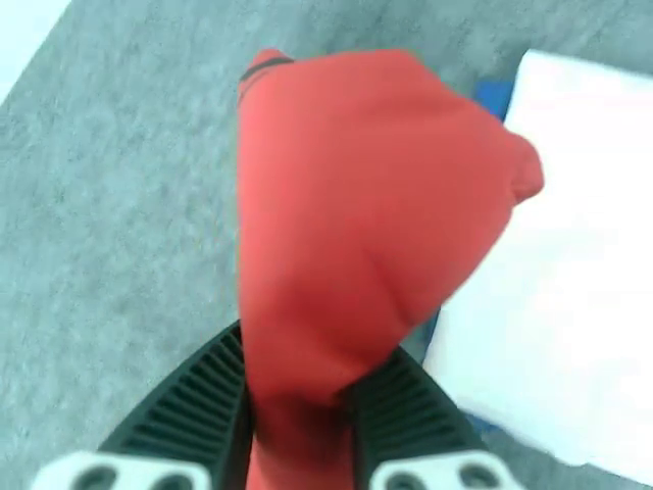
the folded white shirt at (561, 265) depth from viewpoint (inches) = 8.6
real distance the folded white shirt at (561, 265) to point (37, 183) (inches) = 13.5
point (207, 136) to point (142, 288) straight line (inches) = 4.2
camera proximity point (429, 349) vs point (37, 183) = point (429, 349)
